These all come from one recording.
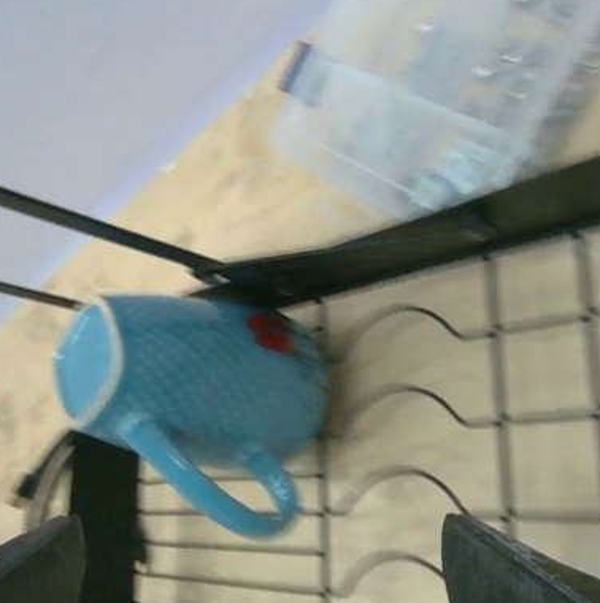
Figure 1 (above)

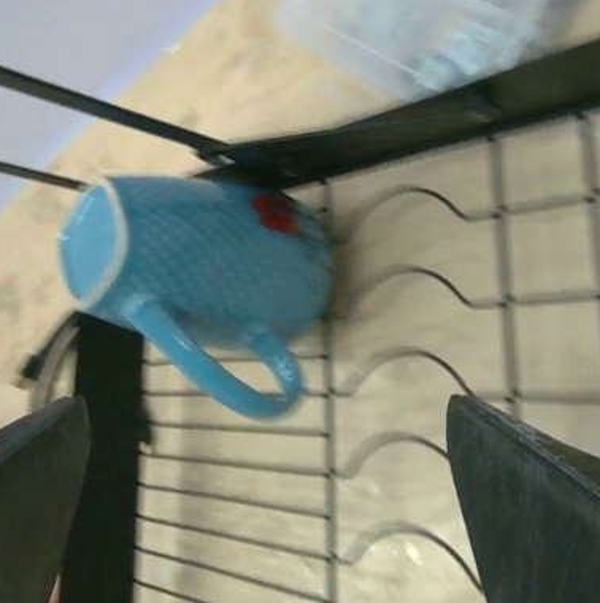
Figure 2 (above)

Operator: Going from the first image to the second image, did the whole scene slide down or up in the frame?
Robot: up
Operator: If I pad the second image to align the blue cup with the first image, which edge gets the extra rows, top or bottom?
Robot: top
